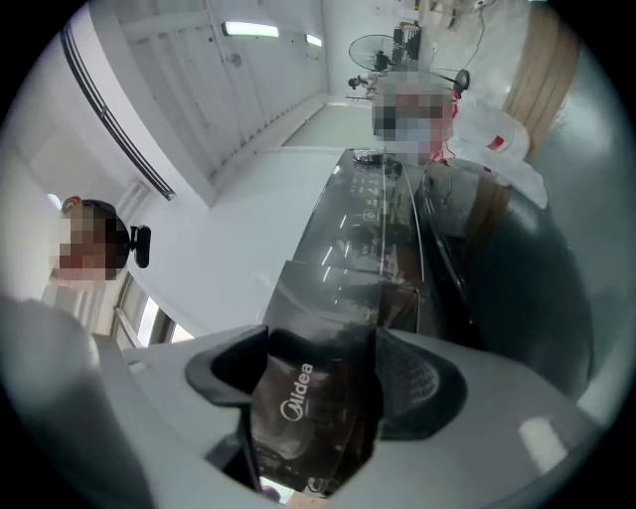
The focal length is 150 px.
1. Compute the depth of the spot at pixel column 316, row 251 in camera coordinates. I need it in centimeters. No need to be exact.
12
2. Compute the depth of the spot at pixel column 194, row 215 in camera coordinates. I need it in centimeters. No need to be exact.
143
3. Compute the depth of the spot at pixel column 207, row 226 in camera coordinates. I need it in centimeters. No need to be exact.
132
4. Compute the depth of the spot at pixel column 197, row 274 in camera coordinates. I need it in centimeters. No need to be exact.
109
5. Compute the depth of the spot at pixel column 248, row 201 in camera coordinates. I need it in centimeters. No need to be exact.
139
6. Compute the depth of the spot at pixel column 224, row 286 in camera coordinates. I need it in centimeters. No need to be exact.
102
